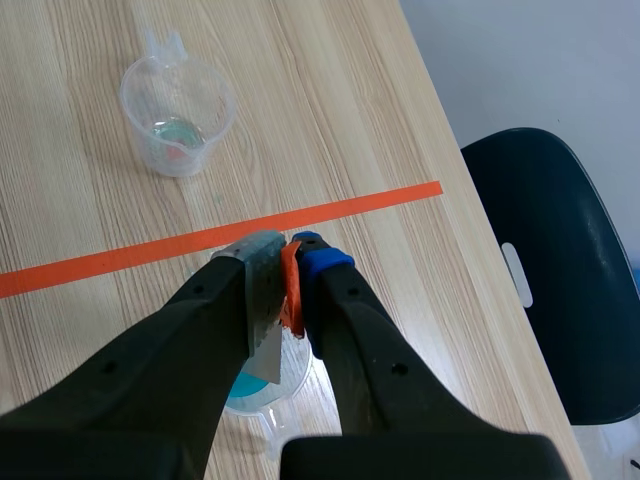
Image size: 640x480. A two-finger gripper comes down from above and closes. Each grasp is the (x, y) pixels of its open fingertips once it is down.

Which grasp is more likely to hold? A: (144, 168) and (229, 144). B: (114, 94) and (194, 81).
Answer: B

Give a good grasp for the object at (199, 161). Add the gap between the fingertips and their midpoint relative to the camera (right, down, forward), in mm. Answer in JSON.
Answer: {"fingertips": [[108, 120], [152, 109]], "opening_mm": 39, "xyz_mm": [-174, -110, 347]}

